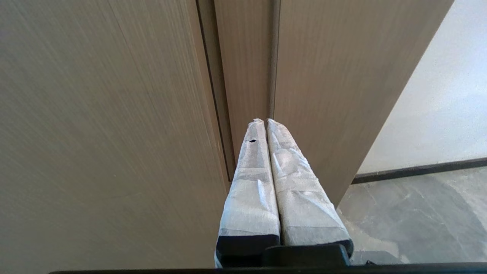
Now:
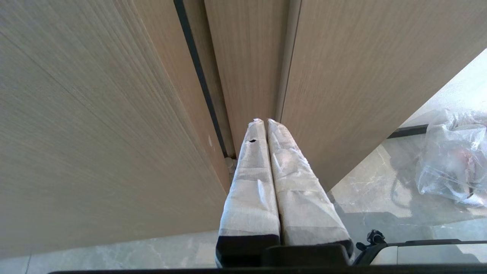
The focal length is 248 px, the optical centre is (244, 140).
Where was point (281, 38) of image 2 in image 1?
[268, 71]
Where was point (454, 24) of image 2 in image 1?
[378, 63]
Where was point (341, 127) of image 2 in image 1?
[321, 147]
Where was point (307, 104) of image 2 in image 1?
[290, 122]
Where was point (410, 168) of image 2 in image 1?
[401, 208]
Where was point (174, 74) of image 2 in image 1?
[202, 83]
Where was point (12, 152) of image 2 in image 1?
[86, 139]
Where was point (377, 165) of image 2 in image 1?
[369, 205]
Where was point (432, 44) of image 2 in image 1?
[369, 77]
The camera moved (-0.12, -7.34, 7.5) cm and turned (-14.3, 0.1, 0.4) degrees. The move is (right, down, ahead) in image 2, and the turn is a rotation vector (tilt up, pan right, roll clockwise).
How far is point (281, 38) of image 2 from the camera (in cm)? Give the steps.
Same point in image 1: (268, 71)
Lens distortion: small
Corrected for the turn = (268, 71) rotated by (14.3, -0.1, -0.4) degrees = (269, -2)
Shift in y = -2 − 38 = -40 px
Pixels from centre = -2 − 140 = -142 px
Depth = (focal length × move down − pixels from centre × move ahead) / shift = (248 × (-7.34) − (-142) × 7.5) / (-40) = (-1820.32 − (-1065)) / (-40) = -755.32 / (-40) = 18.9 cm
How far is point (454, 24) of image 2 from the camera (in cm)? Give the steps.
Same point in image 1: (378, 63)
Lens distortion: small
Corrected for the turn = (378, 63) rotated by (14.3, -0.1, -0.4) degrees = (393, -13)
Shift in x = 393 − 454 = -61 px
Pixels from centre = 393 − 244 = 149 px
Depth = (focal length × move right − pixels from centre × move ahead) / shift = (248 × (-0.12) − 149 × 7.5) / (-61) = (-29.76 − 1117.5) / (-61) = -1147.26 / (-61) = 18.8 cm
